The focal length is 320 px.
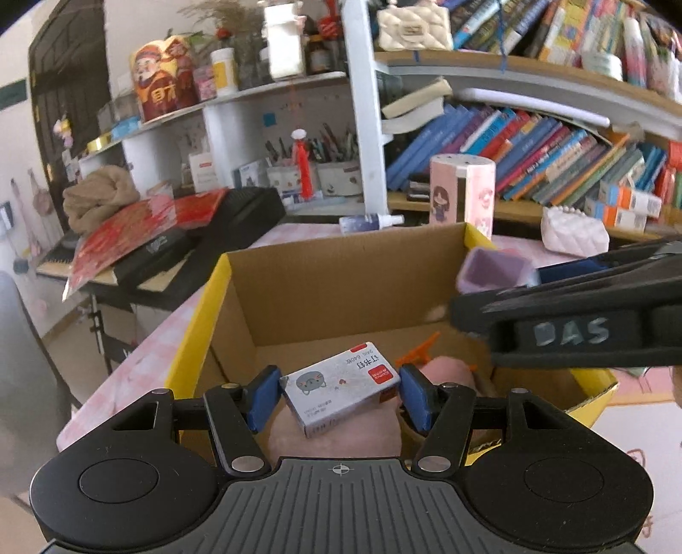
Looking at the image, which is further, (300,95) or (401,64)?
(300,95)

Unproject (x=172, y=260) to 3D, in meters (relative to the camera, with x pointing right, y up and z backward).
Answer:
(-0.306, 0.060, -0.513)

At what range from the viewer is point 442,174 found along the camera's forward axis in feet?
1.10

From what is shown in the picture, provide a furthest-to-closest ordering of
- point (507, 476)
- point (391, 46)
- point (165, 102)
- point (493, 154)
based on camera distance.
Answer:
point (165, 102), point (493, 154), point (391, 46), point (507, 476)

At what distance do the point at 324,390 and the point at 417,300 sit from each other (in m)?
0.21

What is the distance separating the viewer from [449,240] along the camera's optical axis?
0.952 ft

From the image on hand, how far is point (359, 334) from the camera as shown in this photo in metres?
0.34

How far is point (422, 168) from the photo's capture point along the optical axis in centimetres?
58.8

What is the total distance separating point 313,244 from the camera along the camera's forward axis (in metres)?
0.28

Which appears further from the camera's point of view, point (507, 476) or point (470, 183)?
point (470, 183)

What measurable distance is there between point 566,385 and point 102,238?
3.040 ft

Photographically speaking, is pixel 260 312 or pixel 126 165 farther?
pixel 126 165

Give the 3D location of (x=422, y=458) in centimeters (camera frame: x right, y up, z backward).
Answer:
(1.7, -3.6, -6.1)

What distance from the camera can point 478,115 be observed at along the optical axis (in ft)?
1.62

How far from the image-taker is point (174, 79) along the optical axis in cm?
60.3

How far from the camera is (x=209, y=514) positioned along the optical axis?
4.3 centimetres

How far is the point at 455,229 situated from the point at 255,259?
190 millimetres

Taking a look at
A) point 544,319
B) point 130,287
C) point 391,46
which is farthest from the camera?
point 130,287

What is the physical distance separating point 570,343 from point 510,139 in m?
0.59

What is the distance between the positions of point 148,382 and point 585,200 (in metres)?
0.78

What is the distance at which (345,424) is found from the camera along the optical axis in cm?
12.9

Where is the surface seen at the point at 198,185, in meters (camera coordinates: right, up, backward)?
(-0.404, 0.305, -0.792)

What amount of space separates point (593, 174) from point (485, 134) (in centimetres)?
24.1
